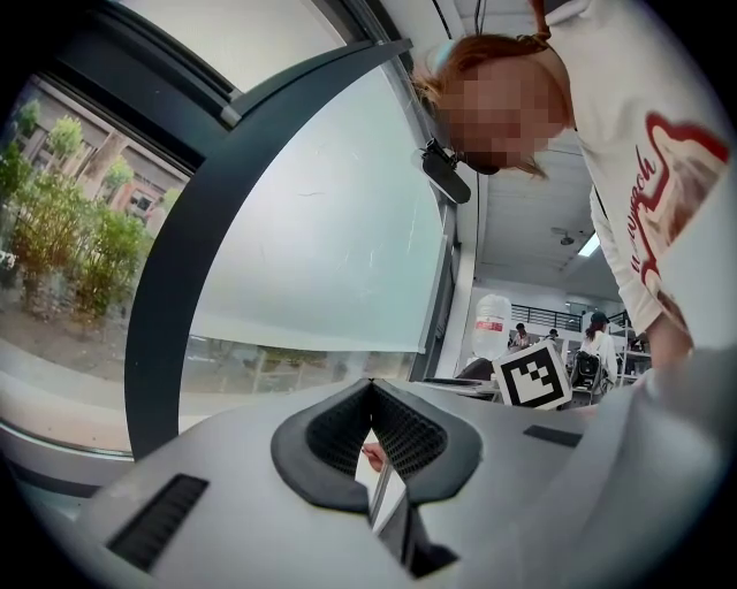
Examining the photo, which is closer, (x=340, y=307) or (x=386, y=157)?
(x=340, y=307)

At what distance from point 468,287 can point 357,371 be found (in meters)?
2.230

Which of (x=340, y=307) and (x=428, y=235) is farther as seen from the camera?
(x=428, y=235)

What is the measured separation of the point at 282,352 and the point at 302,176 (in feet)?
1.610

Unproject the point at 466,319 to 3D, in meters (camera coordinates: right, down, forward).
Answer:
(1.378, 0.389, 2.283)

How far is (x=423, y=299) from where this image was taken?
1.422 meters

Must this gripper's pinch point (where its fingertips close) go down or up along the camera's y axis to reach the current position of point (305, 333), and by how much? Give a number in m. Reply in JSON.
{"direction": "down", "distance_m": 0.059}

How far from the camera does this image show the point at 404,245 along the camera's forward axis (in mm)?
935

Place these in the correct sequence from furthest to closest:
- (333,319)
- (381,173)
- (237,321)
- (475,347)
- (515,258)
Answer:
(515,258), (475,347), (381,173), (333,319), (237,321)

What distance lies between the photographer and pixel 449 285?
88.43 inches

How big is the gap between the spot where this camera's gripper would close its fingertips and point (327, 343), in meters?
0.459

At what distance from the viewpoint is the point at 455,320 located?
2.318m

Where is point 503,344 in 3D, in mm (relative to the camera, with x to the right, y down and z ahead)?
(925, 365, 1006)

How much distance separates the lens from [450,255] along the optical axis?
1767 mm

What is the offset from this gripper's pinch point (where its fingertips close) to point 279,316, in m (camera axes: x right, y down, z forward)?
(-0.224, 0.005, 0.271)

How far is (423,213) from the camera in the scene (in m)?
1.133

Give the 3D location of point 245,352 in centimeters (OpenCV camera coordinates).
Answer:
(-31.8, 15.5, 37.4)

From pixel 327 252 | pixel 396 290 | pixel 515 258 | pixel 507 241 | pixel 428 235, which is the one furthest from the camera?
pixel 515 258

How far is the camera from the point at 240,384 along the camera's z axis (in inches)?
14.50

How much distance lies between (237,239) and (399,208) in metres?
0.748

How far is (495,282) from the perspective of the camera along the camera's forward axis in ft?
12.586

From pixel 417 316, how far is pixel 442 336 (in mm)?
1179

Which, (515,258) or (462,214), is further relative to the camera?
(515,258)

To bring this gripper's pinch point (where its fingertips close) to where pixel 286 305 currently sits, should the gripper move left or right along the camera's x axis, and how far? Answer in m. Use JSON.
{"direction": "left", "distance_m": 0.211}

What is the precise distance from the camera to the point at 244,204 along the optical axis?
0.896ft

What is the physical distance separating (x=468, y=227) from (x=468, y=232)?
0.147m

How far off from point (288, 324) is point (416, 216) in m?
0.980
